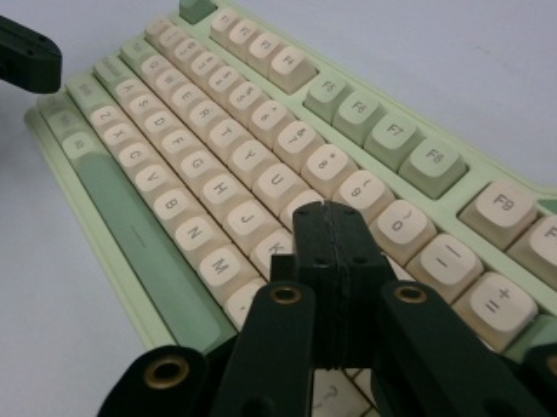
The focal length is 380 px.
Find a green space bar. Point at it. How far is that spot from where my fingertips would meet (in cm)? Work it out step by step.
Where the fingertips would meet: pixel (319, 230), depth ≈ 11.2 cm
Green space bar: pixel (197, 322), depth ≈ 12.9 cm
Forward = object depth - fingertip depth = 12.9 - 11.2 = 1.7 cm
Right of the fingertips ≈ -4.0 cm
Down from the fingertips ≈ 3.3 cm
Total distance = sqrt(forward^2 + right^2 + down^2) = sqrt(1.7^2 + (-4.0)^2 + 3.3^2) = 5.5 cm
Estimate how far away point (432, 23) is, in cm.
23.7
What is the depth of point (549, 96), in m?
0.191
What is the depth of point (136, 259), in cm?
14.8
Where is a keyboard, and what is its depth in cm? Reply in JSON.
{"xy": [214, 129], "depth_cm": 17.4}
